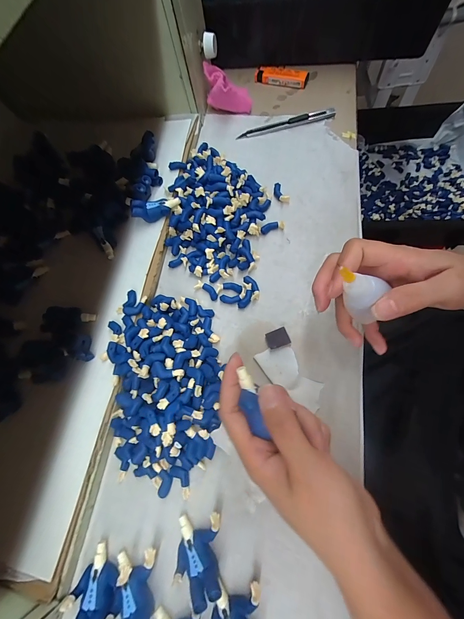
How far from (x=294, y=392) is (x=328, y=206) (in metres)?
0.22

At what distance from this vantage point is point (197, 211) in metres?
0.31

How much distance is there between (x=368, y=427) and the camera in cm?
32.5

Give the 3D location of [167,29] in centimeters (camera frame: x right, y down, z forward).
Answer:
(-7.1, -31.0, 29.7)

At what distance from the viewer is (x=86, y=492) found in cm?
23.6

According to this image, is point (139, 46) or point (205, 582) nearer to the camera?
point (205, 582)

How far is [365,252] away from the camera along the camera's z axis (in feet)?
0.62

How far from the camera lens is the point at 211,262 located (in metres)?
0.31

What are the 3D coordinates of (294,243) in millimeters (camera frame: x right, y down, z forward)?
(73, -78, 314)

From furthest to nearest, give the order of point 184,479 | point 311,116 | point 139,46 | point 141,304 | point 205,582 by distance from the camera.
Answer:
point 311,116 > point 139,46 > point 141,304 > point 184,479 > point 205,582

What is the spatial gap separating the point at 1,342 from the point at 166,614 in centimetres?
29.3

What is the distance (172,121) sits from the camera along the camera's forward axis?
0.38m

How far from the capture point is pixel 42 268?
1.041ft

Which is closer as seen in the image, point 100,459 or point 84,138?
point 100,459

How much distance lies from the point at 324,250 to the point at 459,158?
0.56 meters

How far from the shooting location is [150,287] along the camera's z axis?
299mm

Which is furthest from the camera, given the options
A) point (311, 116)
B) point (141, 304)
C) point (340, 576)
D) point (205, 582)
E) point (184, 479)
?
point (311, 116)

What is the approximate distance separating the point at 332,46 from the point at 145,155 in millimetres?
315

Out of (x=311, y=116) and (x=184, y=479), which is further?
(x=311, y=116)

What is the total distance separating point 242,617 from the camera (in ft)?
0.66

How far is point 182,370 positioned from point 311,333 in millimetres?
134

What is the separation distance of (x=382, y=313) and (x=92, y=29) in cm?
43.2

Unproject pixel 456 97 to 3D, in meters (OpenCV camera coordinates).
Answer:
(1.292, -1.221, 1.543)
